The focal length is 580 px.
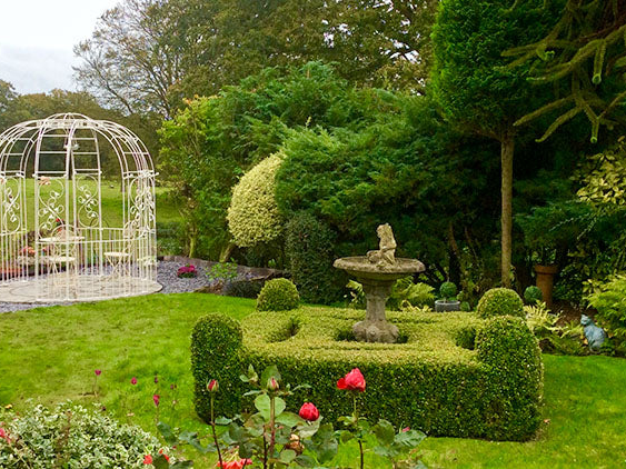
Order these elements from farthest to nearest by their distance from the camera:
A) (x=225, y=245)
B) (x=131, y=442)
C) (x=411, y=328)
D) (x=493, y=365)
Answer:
1. (x=225, y=245)
2. (x=411, y=328)
3. (x=493, y=365)
4. (x=131, y=442)

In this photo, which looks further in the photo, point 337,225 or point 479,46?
point 337,225

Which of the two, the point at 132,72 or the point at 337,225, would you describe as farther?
the point at 132,72

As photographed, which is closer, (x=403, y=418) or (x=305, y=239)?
(x=403, y=418)

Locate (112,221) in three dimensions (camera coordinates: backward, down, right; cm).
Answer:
(-2028, -45, -699)

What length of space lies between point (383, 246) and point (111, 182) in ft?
66.6

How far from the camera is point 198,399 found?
17.3 feet

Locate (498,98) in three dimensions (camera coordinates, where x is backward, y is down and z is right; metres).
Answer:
(-7.68, -1.80, 2.45)

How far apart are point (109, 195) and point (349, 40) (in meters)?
11.9

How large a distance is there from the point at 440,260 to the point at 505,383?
5.28m

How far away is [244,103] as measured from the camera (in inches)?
545

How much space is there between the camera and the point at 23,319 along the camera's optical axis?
8.93 metres

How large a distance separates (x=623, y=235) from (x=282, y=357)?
524 cm

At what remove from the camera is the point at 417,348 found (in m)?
5.37

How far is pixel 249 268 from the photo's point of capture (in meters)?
13.8

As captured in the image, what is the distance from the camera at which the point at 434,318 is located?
670 centimetres

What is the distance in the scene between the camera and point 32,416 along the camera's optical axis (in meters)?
3.11

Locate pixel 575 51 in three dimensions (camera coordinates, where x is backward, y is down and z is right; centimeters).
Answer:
(-764, -240, 344)

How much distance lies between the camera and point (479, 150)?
29.8 ft

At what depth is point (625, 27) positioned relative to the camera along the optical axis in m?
6.51

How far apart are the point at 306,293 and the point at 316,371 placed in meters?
5.17

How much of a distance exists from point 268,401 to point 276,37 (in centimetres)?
1798

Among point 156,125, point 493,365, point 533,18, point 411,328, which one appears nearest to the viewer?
point 493,365
